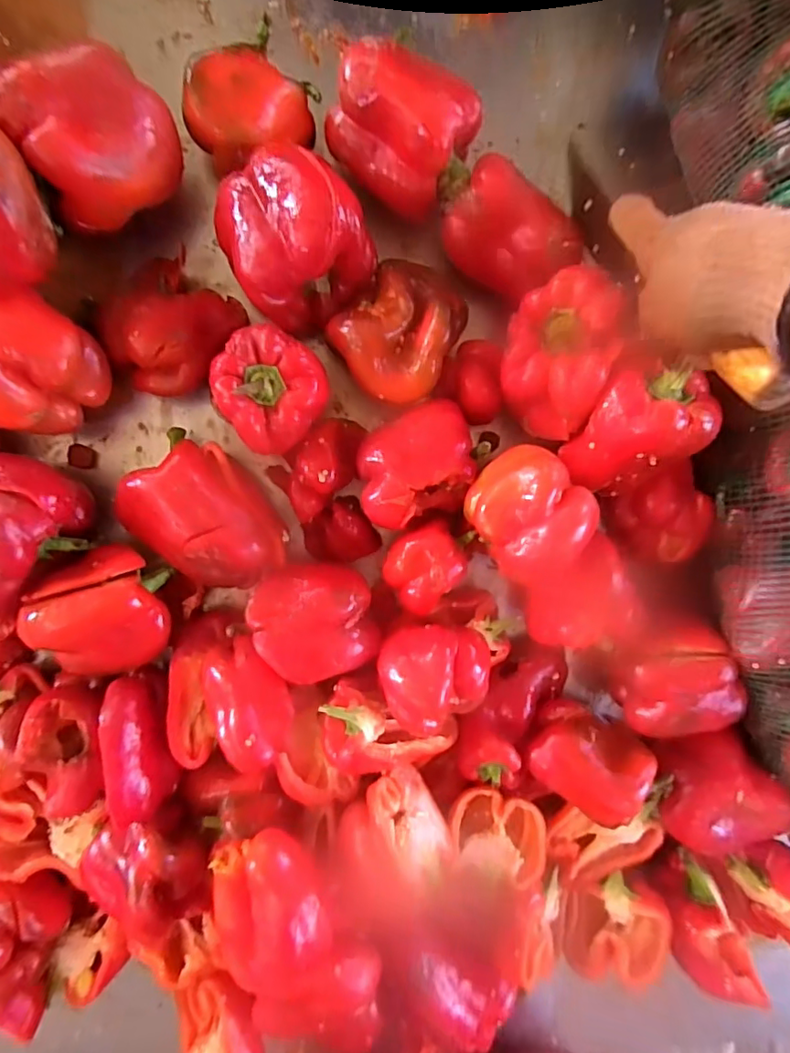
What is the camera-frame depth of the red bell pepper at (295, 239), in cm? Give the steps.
Edges: (236, 171), (351, 303)
Physical size parallel to the image plane ~ 13.4 cm
Size in the image = sqrt((351 - 236)**2 + (303 - 171)**2) = 175 px
Focal length ~ 540 px
Depth = focal length * physical size / size in the image = 540 * 13.4 / 175 = 41.3 cm
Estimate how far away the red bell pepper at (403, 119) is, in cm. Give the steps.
Edges: (340, 56), (475, 138)
Physical size parallel to the image plane ~ 12.4 cm
Size in the image = sqrt((475 - 340)**2 + (138 - 56)**2) = 158 px
Depth = focal length * physical size / size in the image = 540 * 12.4 / 158 = 42.4 cm
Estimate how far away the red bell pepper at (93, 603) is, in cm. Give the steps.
Edges: (15, 631), (145, 565)
Physical size parallel to the image plane ~ 11.7 cm
Size in the image = sqrt((145 - 15)**2 + (631 - 565)**2) = 146 px
Depth = focal length * physical size / size in the image = 540 * 11.7 / 146 = 43.3 cm
